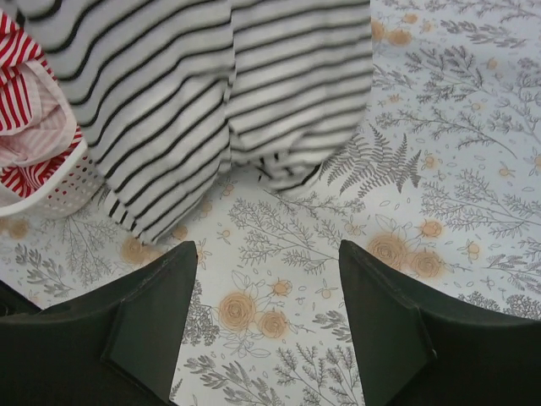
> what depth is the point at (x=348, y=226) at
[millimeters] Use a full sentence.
The distance between the lens and the point at (x=348, y=226) is 372 mm.
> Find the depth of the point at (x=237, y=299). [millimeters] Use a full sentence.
The point at (x=237, y=299) lies at roughly 362 mm from the camera.
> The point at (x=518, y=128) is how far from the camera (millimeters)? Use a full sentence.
The depth of the point at (x=518, y=128) is 381 mm.
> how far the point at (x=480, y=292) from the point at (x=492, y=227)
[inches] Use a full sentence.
In the real scene, the point at (x=480, y=292) and the point at (x=492, y=227) are separated by 2.8 in, point to point.
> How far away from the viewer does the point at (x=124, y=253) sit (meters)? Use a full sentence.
From the viewpoint of this photo, the point at (x=124, y=253) is 0.401 m away.
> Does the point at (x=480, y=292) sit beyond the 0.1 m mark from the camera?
yes
